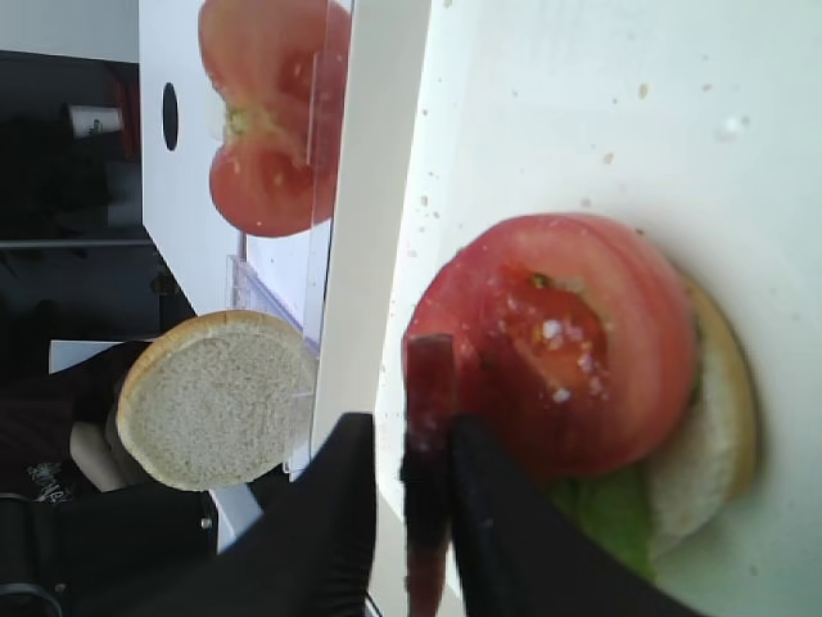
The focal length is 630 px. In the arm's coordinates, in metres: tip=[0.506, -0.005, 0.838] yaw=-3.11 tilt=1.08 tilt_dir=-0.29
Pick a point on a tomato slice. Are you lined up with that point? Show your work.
Tomato slice: pixel (605, 341)
Where the gripper would land if lowered straight down: (548, 434)
Offset right in the picture ≈ 0.014 m
Offset up in the picture ≈ 0.023 m
Picture right, in the arm's axes = (cos(yaw), sin(yaw)) = (cos(-3.11), sin(-3.11)) = (-1.000, -0.032)
Picture up, in the arm's axes = (-sin(yaw), cos(yaw)) = (0.032, -1.000)
Move = offset right · picture right + offset up · picture up = 0.014 · (-1.000, -0.032) + 0.023 · (0.032, -1.000) = (-0.013, -0.023) m
New position = tip + move = (0.506, -0.005) + (-0.013, -0.023) = (0.493, -0.028) m
Length of the move = √((-0.013)² + (-0.023)²) = 0.026 m
Lined up (within 0.02 m)? 0.026 ≥ 0.02, so no
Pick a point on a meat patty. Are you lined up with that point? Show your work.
Meat patty: pixel (429, 384)
Where the gripper would land if lowered straight down: (548, 434)
Offset right in the picture ≈ 0.009 m (as if seen from straight overhead; perspective puts the point's pixel left of the landing spot)
Offset up in the picture ≈ 0.017 m
Picture right, in the arm's axes = (cos(yaw), sin(yaw)) = (cos(-3.11), sin(-3.11)) = (-1.000, -0.032)
Picture up, in the arm's axes = (-sin(yaw), cos(yaw)) = (0.032, -1.000)
Move = offset right · picture right + offset up · picture up = 0.009 · (-1.000, -0.032) + 0.017 · (0.032, -1.000) = (-0.008, -0.017) m
New position = tip + move = (0.506, -0.005) + (-0.008, -0.017) = (0.498, -0.022) m
Length of the move = √((-0.008)² + (-0.017)²) = 0.019 m
Lined up (within 0.02 m)? 0.019 < 0.02, so yes
